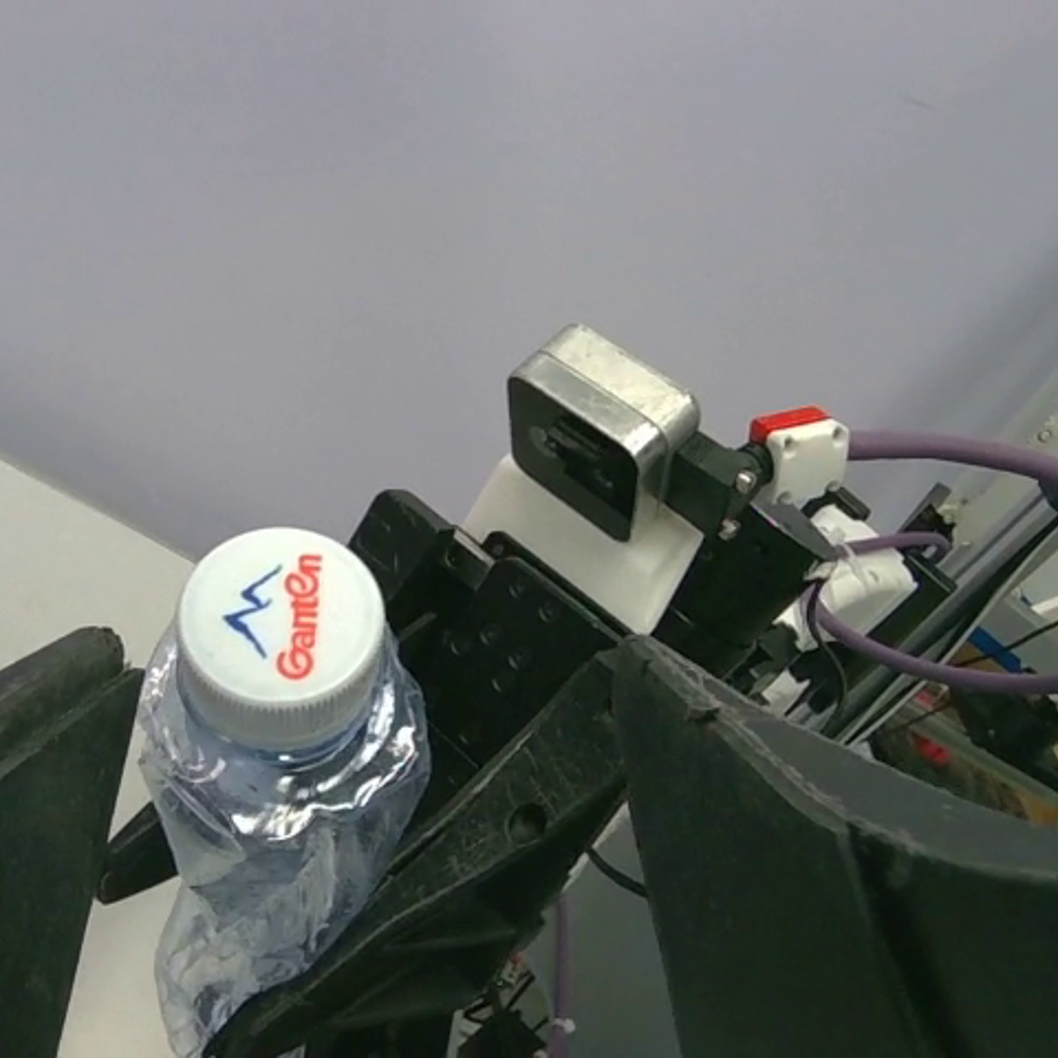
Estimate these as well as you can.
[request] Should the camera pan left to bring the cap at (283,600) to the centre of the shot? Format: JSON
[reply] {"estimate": "yes"}
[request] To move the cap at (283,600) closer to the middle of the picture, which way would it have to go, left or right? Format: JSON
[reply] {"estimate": "right"}
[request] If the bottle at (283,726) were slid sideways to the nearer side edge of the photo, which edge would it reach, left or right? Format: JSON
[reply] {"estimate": "left"}
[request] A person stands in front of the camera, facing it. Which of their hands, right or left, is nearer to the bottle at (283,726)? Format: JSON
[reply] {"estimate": "right"}
